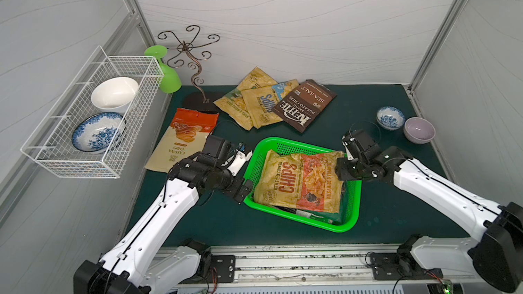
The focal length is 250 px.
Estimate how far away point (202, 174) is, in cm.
53.7
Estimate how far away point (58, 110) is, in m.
0.63
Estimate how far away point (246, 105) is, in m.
1.13
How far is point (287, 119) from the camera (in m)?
1.10
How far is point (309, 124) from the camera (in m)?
1.08
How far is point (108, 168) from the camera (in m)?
0.56
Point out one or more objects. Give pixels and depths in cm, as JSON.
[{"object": "brown Kettle sea salt bag", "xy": [302, 107], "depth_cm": 113.4}, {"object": "white bowl in rack", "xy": [113, 93], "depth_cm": 72.5}, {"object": "gold chips bag", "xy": [256, 84], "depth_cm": 123.3}, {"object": "green plastic goblet", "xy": [170, 83], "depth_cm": 97.9}, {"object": "blue floral plate in rack", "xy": [100, 132], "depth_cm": 66.7}, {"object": "brown metal scroll stand", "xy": [193, 100], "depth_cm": 116.5}]
